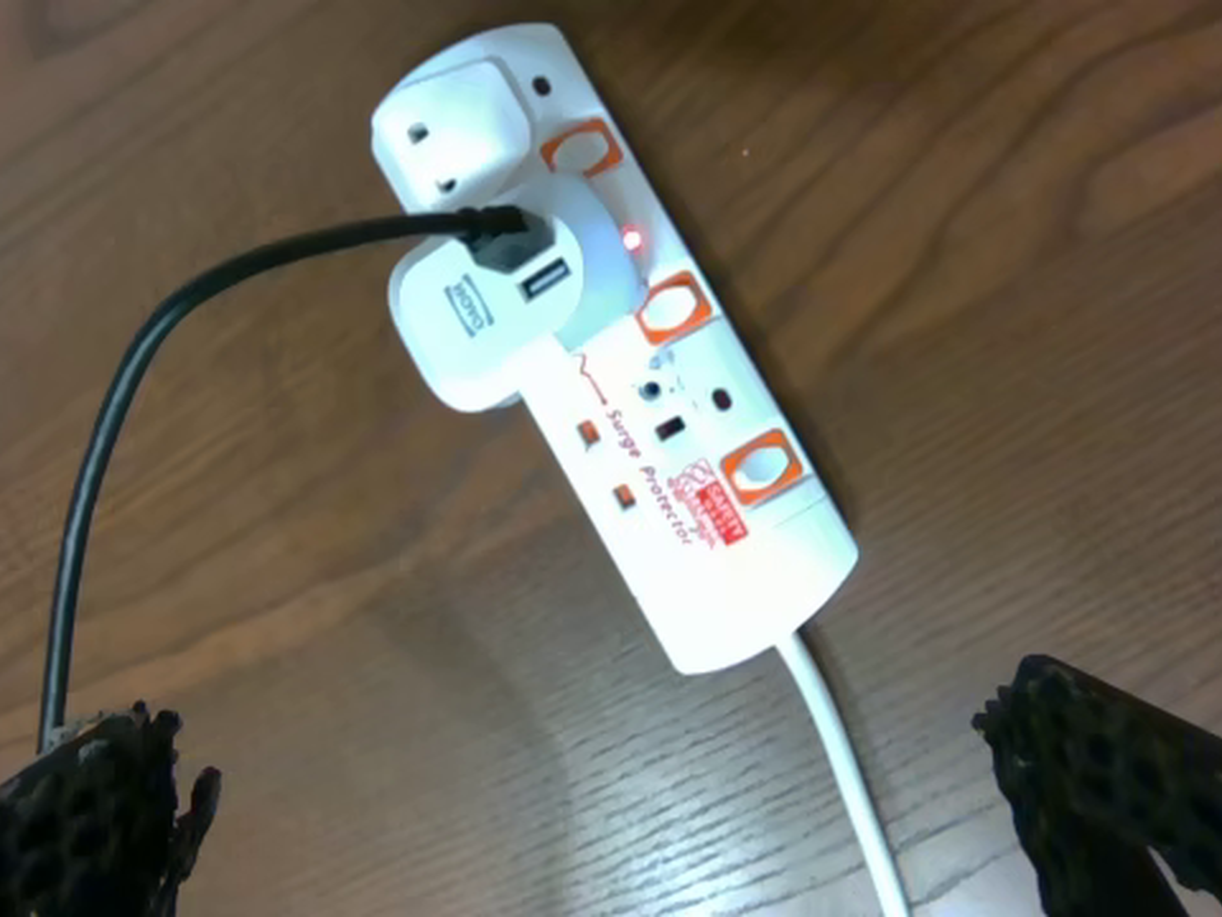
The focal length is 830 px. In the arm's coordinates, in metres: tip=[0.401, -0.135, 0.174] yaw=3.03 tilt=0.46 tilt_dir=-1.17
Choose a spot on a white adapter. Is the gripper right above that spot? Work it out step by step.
White adapter: pixel (589, 329)
Where the gripper would land: (682, 556)
Gap right in the picture ~ -0.022 m
Gap up in the picture ~ 0.064 m
Picture right, in the arm's axes = (cos(yaw), sin(yaw)) = (cos(3.03), sin(3.03)) = (-0.994, 0.111)
Picture up, in the arm's axes = (-sin(yaw), cos(yaw)) = (-0.111, -0.994)
Move = gap right * picture right + gap up * picture up = -0.022 * (-0.994, 0.111) + 0.064 * (-0.111, -0.994) = (0.015, -0.066) m
Goal = tip + move = (0.401, -0.135) + (0.015, -0.066) = (0.416, -0.201) m
Length of the move = sqrt(0.015**2 + (-0.066)**2) = 0.068 m
Lined up (within 0.02 m)? 0.068 >= 0.02, so no
